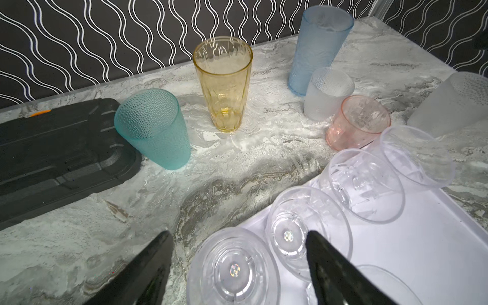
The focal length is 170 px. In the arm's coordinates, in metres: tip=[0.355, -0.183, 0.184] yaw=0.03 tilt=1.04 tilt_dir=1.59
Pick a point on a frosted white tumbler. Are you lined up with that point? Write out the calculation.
Frosted white tumbler: pixel (331, 85)
Spot straight below the gripper: (237, 253)
Gap right in the image: about 0.167 m
Gap up in the image: about 0.242 m
Image right, in the arm's axes = (cos(yaw), sin(yaw)) = (cos(0.03), sin(0.03)) = (1.000, 0.030)
Image up, in the arm's axes = (-sin(yaw), cos(yaw)) = (-0.030, 1.000)
Move = gap right * image right + gap up * image up = 0.167 * (1.000, 0.030) + 0.242 * (-0.030, 1.000) = (0.160, 0.247) m
Goal = tip + move = (0.355, -0.183) + (0.160, 0.247) = (0.515, 0.064) m
Length of the move = sqrt(0.160^2 + 0.247^2) = 0.294 m
Lined up (within 0.02 m)? 0.294 >= 0.02, so no
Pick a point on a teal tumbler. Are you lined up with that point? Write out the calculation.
Teal tumbler: pixel (150, 124)
Spot straight below the gripper: (237, 253)
Gap right in the image: about -0.134 m
Gap up in the image: about 0.156 m
Image right, in the arm's axes = (cos(yaw), sin(yaw)) = (cos(0.03), sin(0.03)) = (1.000, 0.030)
Image up, in the arm's axes = (-sin(yaw), cos(yaw)) = (-0.030, 1.000)
Move = gap right * image right + gap up * image up = -0.134 * (1.000, 0.030) + 0.156 * (-0.030, 1.000) = (-0.139, 0.152) m
Goal = tip + move = (0.355, -0.183) + (-0.139, 0.152) = (0.216, -0.031) m
Length of the move = sqrt((-0.139)^2 + 0.152^2) = 0.206 m
Lined up (within 0.02 m)? 0.206 >= 0.02, so no
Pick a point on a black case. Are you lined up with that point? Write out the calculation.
Black case: pixel (66, 157)
Spot straight below the gripper: (237, 253)
Gap right in the image: about -0.238 m
Gap up in the image: about 0.105 m
Image right, in the arm's axes = (cos(yaw), sin(yaw)) = (cos(0.03), sin(0.03)) = (1.000, 0.030)
Image up, in the arm's axes = (-sin(yaw), cos(yaw)) = (-0.030, 1.000)
Move = gap right * image right + gap up * image up = -0.238 * (1.000, 0.030) + 0.105 * (-0.030, 1.000) = (-0.241, 0.098) m
Goal = tip + move = (0.355, -0.183) + (-0.241, 0.098) = (0.114, -0.085) m
Length of the move = sqrt((-0.241)^2 + 0.098^2) = 0.260 m
Lined up (within 0.02 m)? 0.260 >= 0.02, so no
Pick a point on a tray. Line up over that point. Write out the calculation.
Tray: pixel (431, 247)
Spot straight below the gripper: (237, 253)
Gap right in the image: about 0.274 m
Gap up in the image: about 0.006 m
Image right, in the arm's axes = (cos(yaw), sin(yaw)) = (cos(0.03), sin(0.03)) = (1.000, 0.030)
Image up, in the arm's axes = (-sin(yaw), cos(yaw)) = (-0.030, 1.000)
Move = gap right * image right + gap up * image up = 0.274 * (1.000, 0.030) + 0.006 * (-0.030, 1.000) = (0.274, 0.014) m
Goal = tip + move = (0.355, -0.183) + (0.274, 0.014) = (0.629, -0.169) m
Length of the move = sqrt(0.274^2 + 0.014^2) = 0.274 m
Lined up to begin with (within 0.02 m)? 0.274 >= 0.02, so no
